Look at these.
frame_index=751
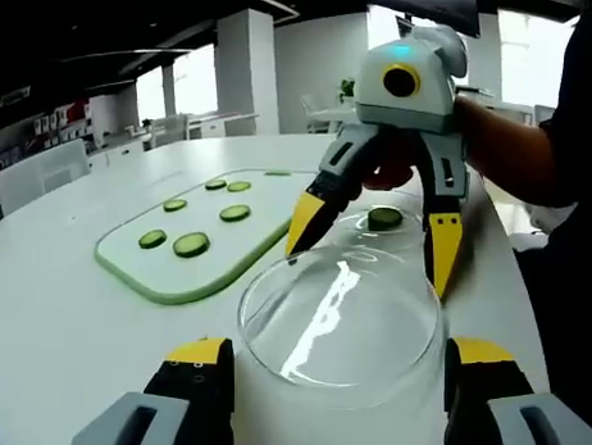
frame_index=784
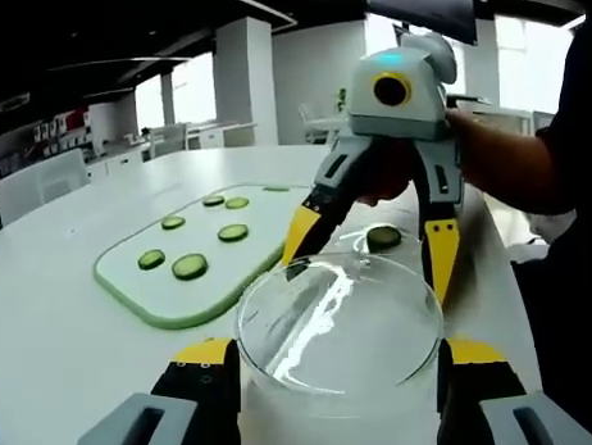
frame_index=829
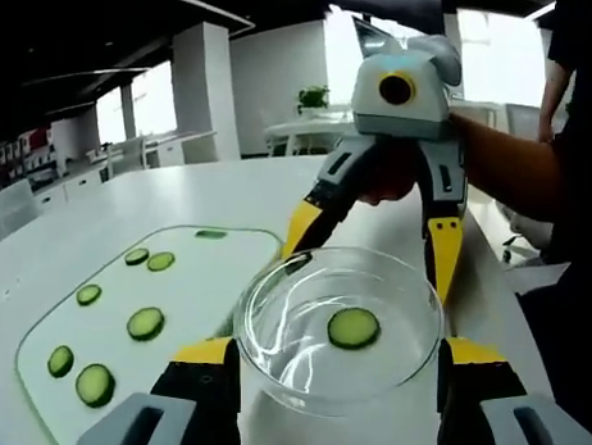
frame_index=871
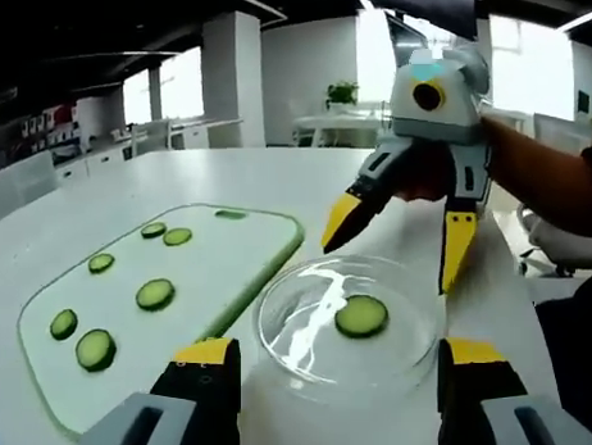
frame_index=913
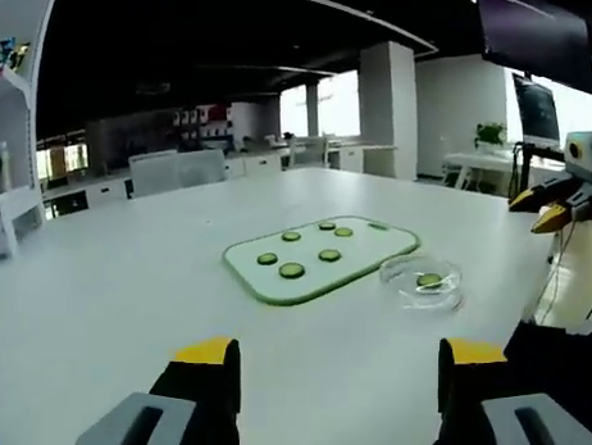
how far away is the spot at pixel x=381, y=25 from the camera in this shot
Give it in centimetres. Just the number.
306.2
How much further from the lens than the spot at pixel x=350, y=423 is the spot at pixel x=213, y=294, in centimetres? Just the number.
17.6
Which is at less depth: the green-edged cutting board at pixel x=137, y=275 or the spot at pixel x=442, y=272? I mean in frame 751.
spot at pixel x=442, y=272
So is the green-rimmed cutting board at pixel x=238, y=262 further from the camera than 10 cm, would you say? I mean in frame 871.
yes
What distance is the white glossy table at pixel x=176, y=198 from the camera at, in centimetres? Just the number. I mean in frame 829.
49.9
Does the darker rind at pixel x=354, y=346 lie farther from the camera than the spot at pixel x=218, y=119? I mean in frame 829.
no
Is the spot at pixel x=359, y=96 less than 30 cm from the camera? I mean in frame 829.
yes
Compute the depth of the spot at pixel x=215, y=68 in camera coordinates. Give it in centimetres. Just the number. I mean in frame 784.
409.9
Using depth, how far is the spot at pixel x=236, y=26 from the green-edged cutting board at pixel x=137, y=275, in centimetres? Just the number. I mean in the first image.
482.7
